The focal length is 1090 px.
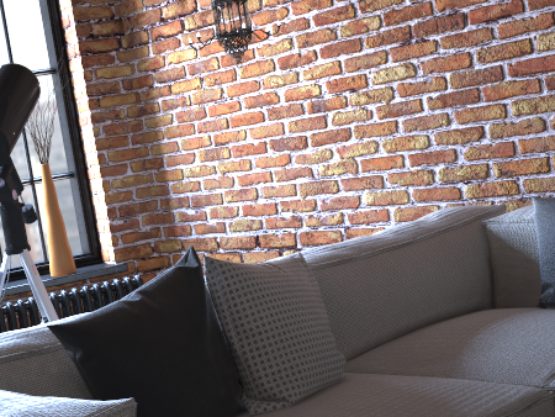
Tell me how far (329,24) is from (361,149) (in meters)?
0.51

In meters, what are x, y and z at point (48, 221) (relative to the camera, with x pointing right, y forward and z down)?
(-1.08, 5.09, 0.06)

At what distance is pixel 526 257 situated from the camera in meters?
3.40

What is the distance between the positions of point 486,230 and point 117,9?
8.00ft

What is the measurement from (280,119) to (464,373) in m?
2.07

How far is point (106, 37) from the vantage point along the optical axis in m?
5.19

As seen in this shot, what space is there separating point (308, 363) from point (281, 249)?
2.14 metres

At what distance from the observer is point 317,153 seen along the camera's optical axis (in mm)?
4457

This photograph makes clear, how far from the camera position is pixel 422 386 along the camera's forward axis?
101 inches

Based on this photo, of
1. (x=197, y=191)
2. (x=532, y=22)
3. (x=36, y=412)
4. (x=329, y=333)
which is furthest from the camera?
(x=197, y=191)

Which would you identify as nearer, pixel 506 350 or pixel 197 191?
pixel 506 350

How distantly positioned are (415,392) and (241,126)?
243cm

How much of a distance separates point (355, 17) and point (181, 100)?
44.0 inches

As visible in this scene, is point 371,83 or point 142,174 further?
point 142,174

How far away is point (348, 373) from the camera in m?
2.89

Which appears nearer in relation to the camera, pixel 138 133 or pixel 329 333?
pixel 329 333

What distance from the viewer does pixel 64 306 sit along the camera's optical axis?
4.88 m

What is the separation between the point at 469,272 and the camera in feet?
11.2

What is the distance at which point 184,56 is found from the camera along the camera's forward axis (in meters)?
4.94

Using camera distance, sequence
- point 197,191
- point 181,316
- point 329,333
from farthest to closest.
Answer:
point 197,191, point 329,333, point 181,316

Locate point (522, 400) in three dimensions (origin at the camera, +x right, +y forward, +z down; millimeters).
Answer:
(531, 2428, 417)

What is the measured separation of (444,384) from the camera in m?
2.57

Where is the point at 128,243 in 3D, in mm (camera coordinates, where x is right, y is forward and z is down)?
(-717, 5237, 169)
